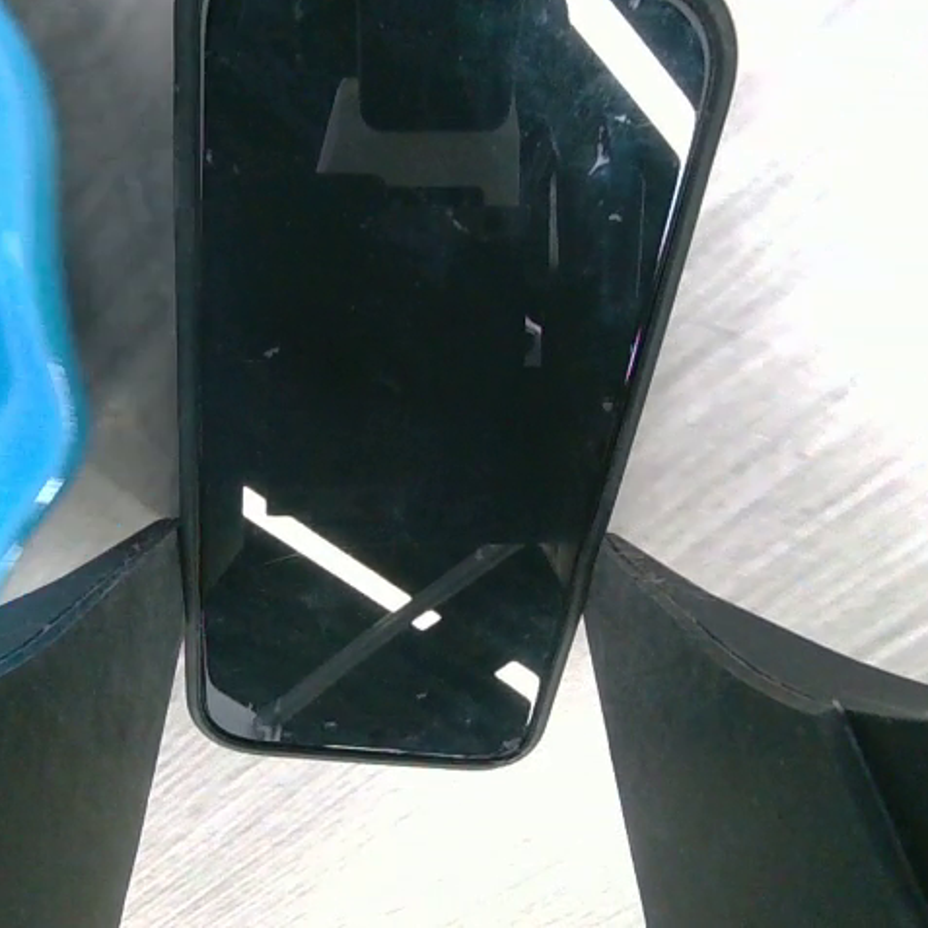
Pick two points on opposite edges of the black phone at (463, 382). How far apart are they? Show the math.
Physical span ≈ 7.7 cm
Opposite edges: (179, 382), (650, 382)
Apparent span = 650 - 179 = 471 px
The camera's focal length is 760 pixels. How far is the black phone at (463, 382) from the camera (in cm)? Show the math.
Depth = focal length · physical span / apparent span = 760 · 7.7 / 471 = 12.4 cm
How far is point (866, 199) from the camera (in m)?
0.119
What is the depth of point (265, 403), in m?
0.124
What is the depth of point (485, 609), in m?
0.145
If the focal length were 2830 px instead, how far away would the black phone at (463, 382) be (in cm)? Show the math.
Depth = focal length · physical span / apparent span = 2830 · 7.7 / 471 = 46.3 cm
